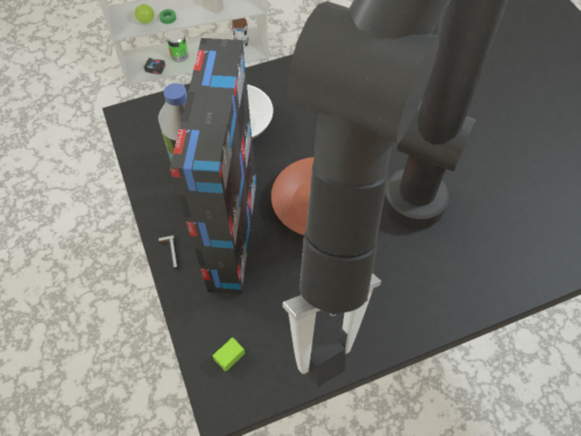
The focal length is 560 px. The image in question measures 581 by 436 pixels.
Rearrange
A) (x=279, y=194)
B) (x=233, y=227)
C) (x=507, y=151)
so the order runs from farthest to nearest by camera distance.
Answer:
(x=507, y=151), (x=279, y=194), (x=233, y=227)

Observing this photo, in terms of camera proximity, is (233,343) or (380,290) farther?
(380,290)

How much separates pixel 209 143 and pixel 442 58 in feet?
0.809

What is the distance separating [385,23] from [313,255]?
179mm

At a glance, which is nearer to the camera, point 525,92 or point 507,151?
point 507,151

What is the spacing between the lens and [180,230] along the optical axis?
33.04 inches

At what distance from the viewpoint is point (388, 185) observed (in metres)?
0.838

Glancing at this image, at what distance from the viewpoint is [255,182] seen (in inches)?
33.97

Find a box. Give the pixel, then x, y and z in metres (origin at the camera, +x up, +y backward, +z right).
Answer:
[217, 163], at (0.052, -0.546, -0.071)

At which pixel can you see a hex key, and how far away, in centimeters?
(172, 249), 81.5 centimeters

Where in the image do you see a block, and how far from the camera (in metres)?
(229, 354), 0.720 metres

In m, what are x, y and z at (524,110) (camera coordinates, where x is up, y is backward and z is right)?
(0.184, -0.963, 0.399)

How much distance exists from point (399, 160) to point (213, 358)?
1.403 ft

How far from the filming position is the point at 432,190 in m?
0.788

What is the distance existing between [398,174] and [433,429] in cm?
98.3

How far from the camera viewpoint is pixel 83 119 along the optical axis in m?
2.156

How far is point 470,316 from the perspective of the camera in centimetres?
76.5

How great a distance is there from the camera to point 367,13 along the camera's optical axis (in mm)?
342

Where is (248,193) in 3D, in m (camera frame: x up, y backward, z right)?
(0.035, -0.781, -0.059)

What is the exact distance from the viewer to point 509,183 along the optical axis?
0.882 m
